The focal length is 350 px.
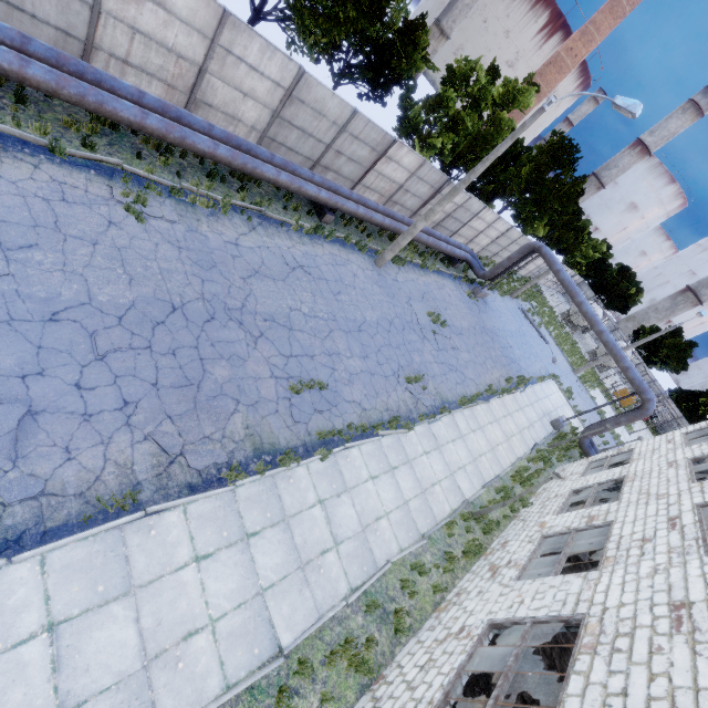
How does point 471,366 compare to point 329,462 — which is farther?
point 471,366

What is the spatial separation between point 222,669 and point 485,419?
13.9 metres

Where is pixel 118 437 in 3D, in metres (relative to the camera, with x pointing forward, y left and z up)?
(6.46, 4.29, -1.52)

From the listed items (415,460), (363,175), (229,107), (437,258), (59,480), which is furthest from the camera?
(437,258)

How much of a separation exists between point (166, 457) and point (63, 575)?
2168 mm

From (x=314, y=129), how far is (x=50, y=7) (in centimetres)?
852

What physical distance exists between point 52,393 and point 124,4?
35.3ft

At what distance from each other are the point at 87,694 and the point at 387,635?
570 centimetres

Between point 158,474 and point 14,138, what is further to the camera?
point 14,138

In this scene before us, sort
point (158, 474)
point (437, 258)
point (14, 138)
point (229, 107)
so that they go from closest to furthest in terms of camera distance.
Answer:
point (158, 474) → point (14, 138) → point (229, 107) → point (437, 258)

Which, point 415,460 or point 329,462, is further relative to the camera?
point 415,460

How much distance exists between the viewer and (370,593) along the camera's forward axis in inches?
323

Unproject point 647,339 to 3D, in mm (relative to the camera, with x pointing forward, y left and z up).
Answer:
(30797, -25552, 1299)

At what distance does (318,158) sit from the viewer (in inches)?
645

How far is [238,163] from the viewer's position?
1169cm

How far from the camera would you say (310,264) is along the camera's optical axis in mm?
13500

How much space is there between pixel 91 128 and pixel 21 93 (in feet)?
4.55

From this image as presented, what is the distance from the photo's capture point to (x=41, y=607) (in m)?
4.84

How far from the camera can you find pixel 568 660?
1109 cm

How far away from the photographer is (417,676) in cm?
684

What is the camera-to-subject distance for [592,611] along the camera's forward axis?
649cm

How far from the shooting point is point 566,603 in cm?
705

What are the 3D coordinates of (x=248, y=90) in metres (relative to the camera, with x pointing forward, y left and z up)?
(12.69, 3.79, 9.46)
